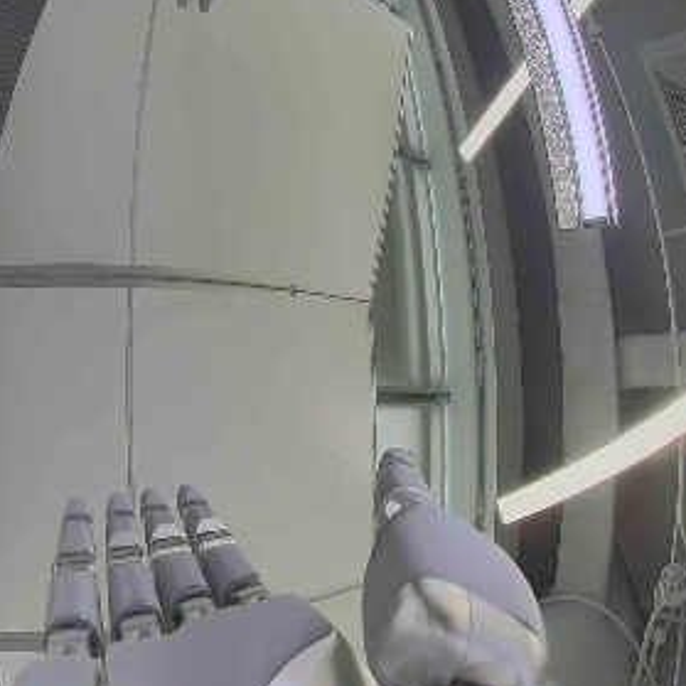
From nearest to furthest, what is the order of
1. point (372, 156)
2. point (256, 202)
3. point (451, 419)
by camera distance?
point (256, 202) < point (372, 156) < point (451, 419)

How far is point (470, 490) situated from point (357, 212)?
4.762ft

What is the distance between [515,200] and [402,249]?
0.768 metres

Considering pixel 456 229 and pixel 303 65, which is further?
pixel 456 229

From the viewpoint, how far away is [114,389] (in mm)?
654

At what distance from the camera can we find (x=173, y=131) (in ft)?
2.520

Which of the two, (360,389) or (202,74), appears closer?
(202,74)

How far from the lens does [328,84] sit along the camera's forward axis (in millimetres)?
995

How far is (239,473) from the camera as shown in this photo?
816mm

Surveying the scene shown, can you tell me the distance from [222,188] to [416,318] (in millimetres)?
1373

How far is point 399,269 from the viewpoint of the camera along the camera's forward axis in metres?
1.947

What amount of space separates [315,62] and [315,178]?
0.313 m

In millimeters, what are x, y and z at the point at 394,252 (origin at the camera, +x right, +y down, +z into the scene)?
(304, -423, 1939)

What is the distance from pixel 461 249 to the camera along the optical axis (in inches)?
78.80

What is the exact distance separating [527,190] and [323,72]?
1431 millimetres

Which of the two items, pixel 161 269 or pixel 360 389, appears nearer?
pixel 161 269

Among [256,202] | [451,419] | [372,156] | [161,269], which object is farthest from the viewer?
[451,419]

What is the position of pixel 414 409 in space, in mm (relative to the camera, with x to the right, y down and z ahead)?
(412, 297, 1893)

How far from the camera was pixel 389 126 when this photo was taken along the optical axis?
1.165 meters

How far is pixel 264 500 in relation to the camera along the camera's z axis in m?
0.840

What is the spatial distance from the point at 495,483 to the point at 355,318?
1.263m

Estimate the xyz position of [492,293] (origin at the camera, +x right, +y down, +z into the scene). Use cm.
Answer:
(85.8, -23.8, 184.0)

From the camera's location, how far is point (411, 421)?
187.5cm
